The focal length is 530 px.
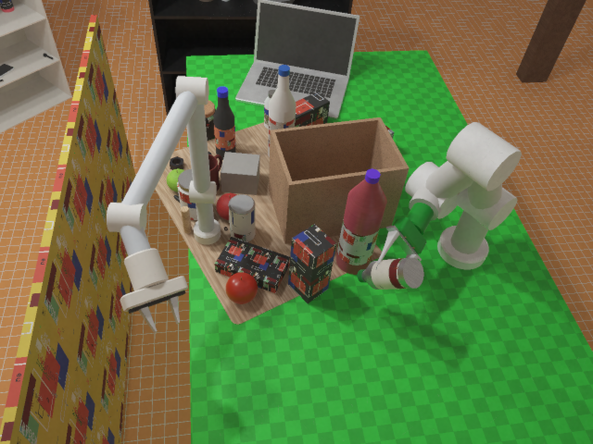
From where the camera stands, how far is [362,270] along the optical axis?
1187 mm

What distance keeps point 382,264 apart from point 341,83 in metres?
0.93

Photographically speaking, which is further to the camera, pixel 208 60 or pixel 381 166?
pixel 208 60

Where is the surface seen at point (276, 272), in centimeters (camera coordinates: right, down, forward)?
(-4.8, 12.2, 127.3)

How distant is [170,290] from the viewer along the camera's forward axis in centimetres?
91.0

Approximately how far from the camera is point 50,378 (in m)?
1.08

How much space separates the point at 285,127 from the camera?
1.48 meters

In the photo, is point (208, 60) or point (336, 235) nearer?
point (336, 235)

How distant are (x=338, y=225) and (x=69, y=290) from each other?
2.235 feet

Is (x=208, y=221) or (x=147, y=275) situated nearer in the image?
(x=147, y=275)

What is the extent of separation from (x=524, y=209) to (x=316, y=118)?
4.387 feet

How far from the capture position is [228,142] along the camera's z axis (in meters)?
1.52

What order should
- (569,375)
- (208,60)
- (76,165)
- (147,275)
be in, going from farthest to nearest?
(208,60)
(76,165)
(569,375)
(147,275)

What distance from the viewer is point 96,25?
175.9 cm

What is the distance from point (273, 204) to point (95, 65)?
0.79 meters

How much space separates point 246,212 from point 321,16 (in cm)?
85.9

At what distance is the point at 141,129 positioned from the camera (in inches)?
105.87

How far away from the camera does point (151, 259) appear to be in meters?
0.91

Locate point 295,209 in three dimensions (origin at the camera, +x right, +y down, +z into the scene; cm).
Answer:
(-0.3, -3.1, 128.3)

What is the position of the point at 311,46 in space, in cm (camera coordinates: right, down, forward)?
(5.3, -61.4, 183.7)

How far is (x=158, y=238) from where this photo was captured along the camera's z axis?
2235 mm

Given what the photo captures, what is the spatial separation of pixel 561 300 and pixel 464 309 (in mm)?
255

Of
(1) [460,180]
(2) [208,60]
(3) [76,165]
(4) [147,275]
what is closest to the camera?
(4) [147,275]
